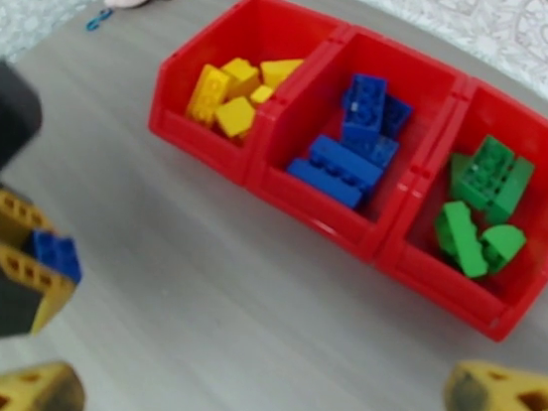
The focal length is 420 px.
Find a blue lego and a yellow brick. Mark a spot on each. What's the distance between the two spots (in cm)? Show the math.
Blue lego: at (331, 186), depth: about 32.6 cm
Yellow brick: at (237, 114), depth: about 37.7 cm
Difference across the image: about 10.1 cm
Depth difference = 37.7 - 32.6 = 5.1 cm
Total distance = sqrt(difference across the image^2 + depth difference^2) = sqrt(10.1^2 + 5.1^2) = 11.3 cm
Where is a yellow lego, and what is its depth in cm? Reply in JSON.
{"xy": [212, 86], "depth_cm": 39.2}
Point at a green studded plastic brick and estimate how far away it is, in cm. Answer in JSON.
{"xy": [455, 227], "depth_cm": 29.7}
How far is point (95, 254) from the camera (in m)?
0.353
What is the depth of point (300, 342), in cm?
30.0
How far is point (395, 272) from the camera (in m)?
0.287
